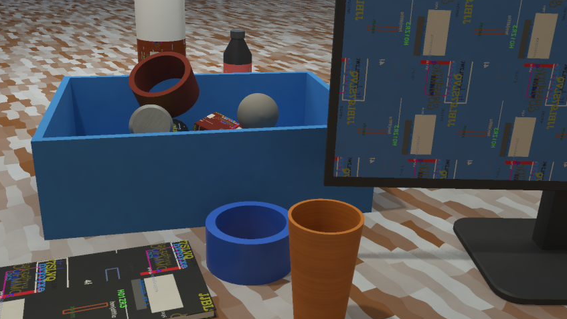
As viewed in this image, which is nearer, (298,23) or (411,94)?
(411,94)

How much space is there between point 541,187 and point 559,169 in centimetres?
2.5

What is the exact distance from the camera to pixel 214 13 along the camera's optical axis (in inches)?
101.29

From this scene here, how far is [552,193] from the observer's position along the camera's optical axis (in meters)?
0.608

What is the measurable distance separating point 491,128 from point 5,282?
0.506 metres

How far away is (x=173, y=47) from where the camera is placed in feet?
3.228

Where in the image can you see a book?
(104, 289)

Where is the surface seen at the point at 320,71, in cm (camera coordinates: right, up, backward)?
(10.2, 24.0, -150.3)

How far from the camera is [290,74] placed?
0.933m

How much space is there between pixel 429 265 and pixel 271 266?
7.07 inches

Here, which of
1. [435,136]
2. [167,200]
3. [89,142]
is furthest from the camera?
[167,200]

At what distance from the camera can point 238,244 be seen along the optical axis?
0.546 meters

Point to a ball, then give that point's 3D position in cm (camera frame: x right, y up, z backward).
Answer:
(258, 112), at (-3.3, 6.2, -72.6)

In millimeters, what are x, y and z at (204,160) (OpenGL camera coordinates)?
(-92, -1, -642)

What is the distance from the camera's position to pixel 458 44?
0.530 m

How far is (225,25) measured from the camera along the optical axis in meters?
2.228

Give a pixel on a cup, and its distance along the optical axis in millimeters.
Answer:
(322,259), 450 millimeters

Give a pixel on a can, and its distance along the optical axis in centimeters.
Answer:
(150, 120), 67.0 centimeters

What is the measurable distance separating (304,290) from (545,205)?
0.321 m

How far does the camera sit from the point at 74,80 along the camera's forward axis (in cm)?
85.2

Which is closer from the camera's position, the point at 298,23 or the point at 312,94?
the point at 312,94
